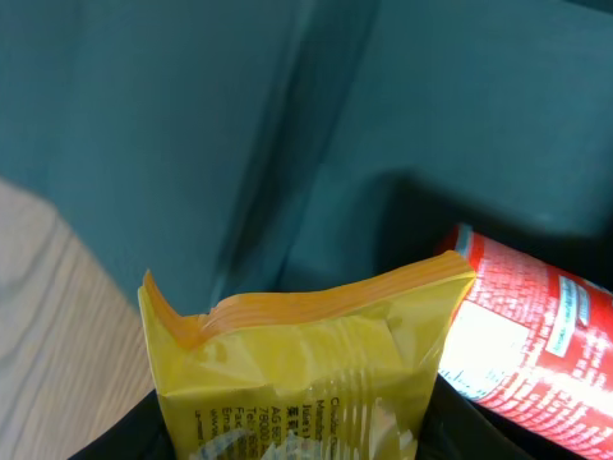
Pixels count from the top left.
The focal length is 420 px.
Question: which is nearer, the spot at pixel 107,68 or the spot at pixel 124,321
Answer: The spot at pixel 107,68.

Question: Let me know the depth of the spot at pixel 253,110. Roughly is fine. Don't use digits.
Answer: Nine inches.

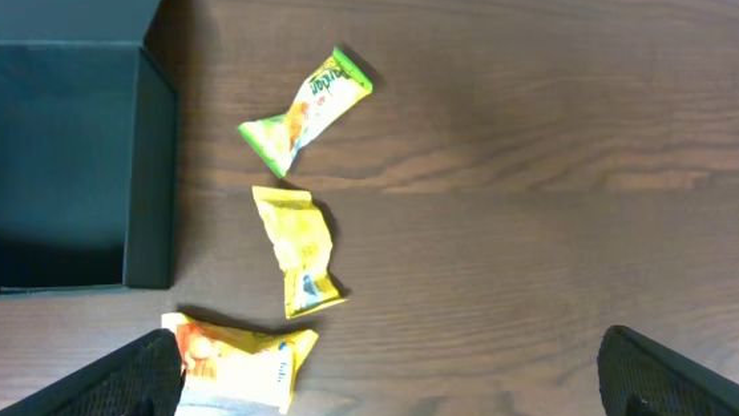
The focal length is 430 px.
Question: Let me know the depth of the spot at pixel 96,328. Roughly is fine. Don't use digits.
Answer: Fourteen inches.

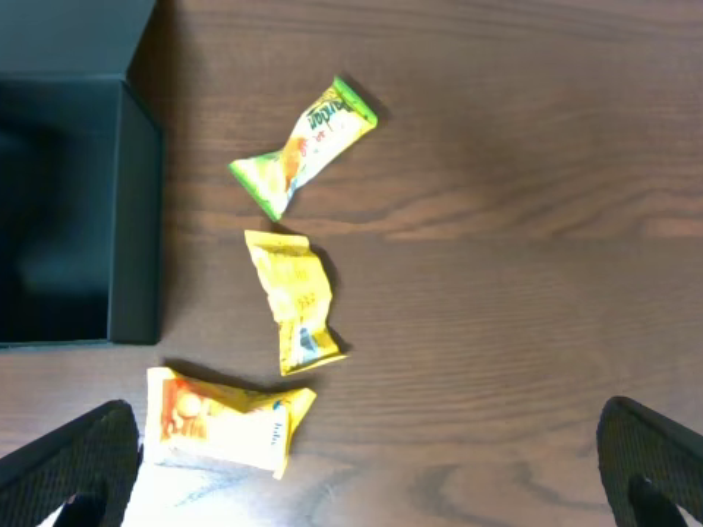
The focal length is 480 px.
Question: Let me know the depth of the spot at pixel 185,239. Roughly is fine. Don't use digits.
Answer: Fifteen inches.

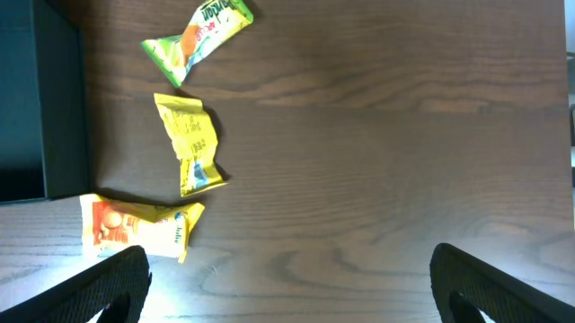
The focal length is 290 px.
Question: Let me know the depth of the spot at pixel 368,130. Roughly is fine. Don't use digits.
Answer: Fifteen inches.

